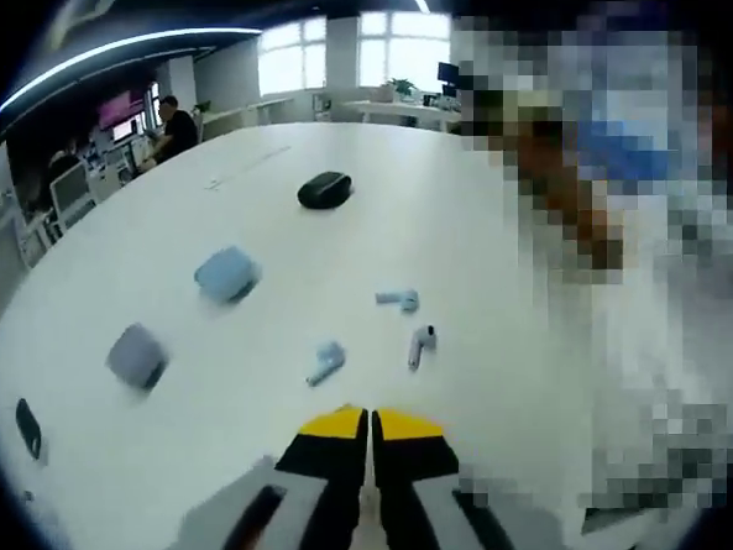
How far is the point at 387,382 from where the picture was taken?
Around 16.1 centimetres
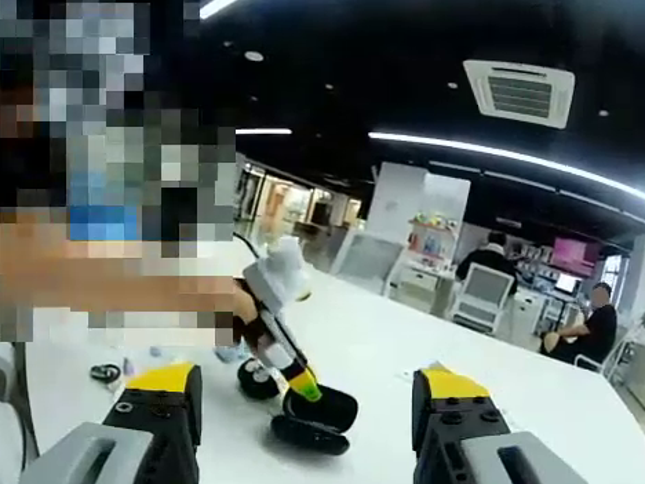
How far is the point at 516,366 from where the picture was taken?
Around 66.7 centimetres
